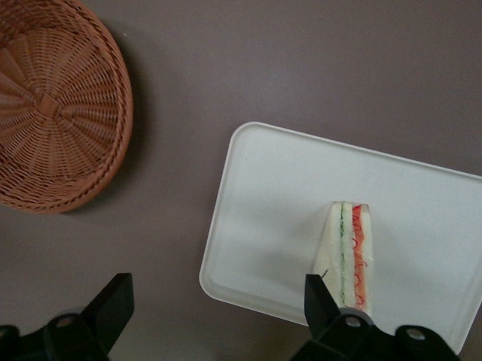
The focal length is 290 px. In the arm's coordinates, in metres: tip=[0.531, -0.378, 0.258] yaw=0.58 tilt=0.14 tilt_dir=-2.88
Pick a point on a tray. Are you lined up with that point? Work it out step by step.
Tray: pixel (283, 176)
Where the gripper would land: (257, 199)
Gap right in the image ~ 0.036 m
Gap up in the image ~ 0.034 m
Image right, in the arm's axes = (cos(yaw), sin(yaw)) = (cos(0.58), sin(0.58)) = (0.836, 0.548)
Image up, in the arm's axes = (-sin(yaw), cos(yaw)) = (-0.548, 0.836)
Move = gap right * image right + gap up * image up = 0.036 * (0.836, 0.548) + 0.034 * (-0.548, 0.836) = (0.011, 0.048) m
New position = tip + move = (0.531, -0.378) + (0.011, 0.048) = (0.542, -0.330) m
Distance to move = sqrt(0.011**2 + 0.048**2) = 0.049 m
Lined up (within 0.02 m)? 0.049 >= 0.02, so no
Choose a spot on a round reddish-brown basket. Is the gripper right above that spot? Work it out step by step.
Round reddish-brown basket: pixel (65, 93)
Where the gripper would land: (257, 199)
Gap right in the image ~ -0.268 m
Gap up in the image ~ 0.153 m
Image right, in the arm's axes = (cos(yaw), sin(yaw)) = (cos(0.58), sin(0.58)) = (0.836, 0.548)
Image up, in the arm's axes = (-sin(yaw), cos(yaw)) = (-0.548, 0.836)
Move = gap right * image right + gap up * image up = -0.268 * (0.836, 0.548) + 0.153 * (-0.548, 0.836) = (-0.308, -0.019) m
New position = tip + move = (0.531, -0.378) + (-0.308, -0.019) = (0.223, -0.397) m
Distance to move = sqrt((-0.308)**2 + (-0.019)**2) = 0.309 m
Lined up (within 0.02 m)? 0.309 >= 0.02, so no
